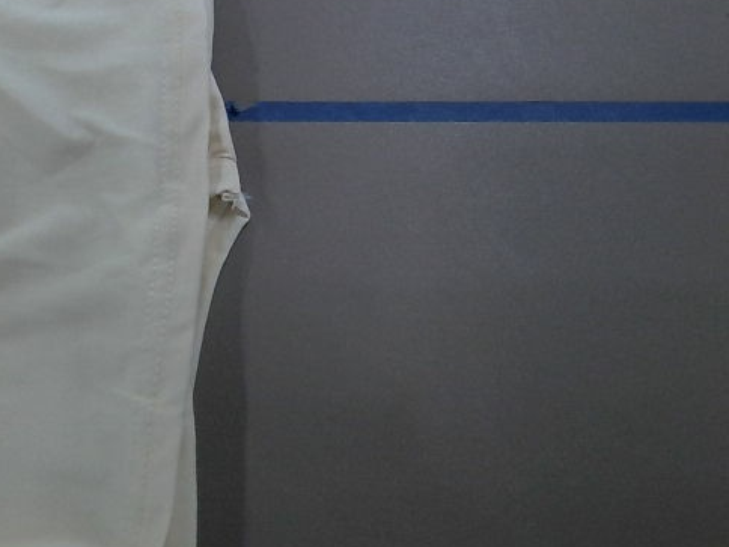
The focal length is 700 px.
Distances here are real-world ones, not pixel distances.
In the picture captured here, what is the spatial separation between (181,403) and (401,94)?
165 millimetres

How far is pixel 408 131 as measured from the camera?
0.309 m

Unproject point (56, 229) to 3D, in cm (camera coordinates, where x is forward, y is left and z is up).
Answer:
(27.6, 12.5, 1.8)

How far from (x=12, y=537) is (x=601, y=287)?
0.247m

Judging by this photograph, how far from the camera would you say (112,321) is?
10.49 inches

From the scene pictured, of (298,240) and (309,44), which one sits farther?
(309,44)

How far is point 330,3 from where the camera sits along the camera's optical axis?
1.068 feet

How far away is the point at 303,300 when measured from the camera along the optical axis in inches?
11.24

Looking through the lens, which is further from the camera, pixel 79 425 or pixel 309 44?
pixel 309 44

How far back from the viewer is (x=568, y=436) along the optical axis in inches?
10.91

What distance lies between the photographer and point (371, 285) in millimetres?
289

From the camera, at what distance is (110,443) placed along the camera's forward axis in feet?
0.840

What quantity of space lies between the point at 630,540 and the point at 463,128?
0.177 meters

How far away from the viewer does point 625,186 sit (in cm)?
30.8

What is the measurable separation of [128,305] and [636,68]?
0.249m

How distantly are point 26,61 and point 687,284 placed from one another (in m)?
0.296

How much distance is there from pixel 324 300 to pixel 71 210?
110 mm

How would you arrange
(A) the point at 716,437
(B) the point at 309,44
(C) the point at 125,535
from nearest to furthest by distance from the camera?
(C) the point at 125,535
(A) the point at 716,437
(B) the point at 309,44

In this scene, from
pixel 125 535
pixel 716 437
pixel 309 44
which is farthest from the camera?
pixel 309 44

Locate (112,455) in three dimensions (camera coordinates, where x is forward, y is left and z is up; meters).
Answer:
(0.255, 0.093, -0.067)

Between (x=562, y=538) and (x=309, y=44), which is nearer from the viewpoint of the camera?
(x=562, y=538)

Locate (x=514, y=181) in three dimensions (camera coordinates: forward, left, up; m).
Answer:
(0.306, -0.065, 0.040)

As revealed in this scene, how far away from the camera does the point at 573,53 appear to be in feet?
1.068
